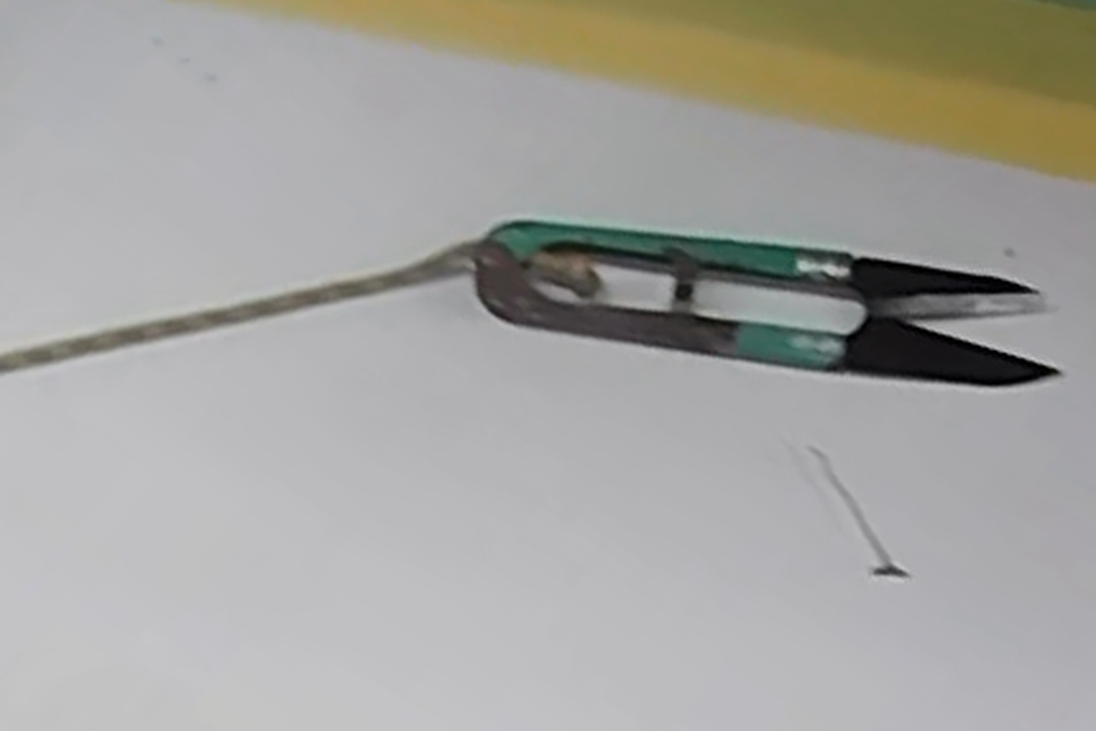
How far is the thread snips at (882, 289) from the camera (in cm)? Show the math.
Opposite edges: (478, 297), (1049, 366)
True size ~ 10.6 cm
Size in pixels = sqrt((1049 - 478)**2 + (366 - 297)**2) = 575 px
Focal length ~ 1500 px
Depth = focal length * true size / size in pixels = 1500 * 10.6 / 575 = 27.7 cm
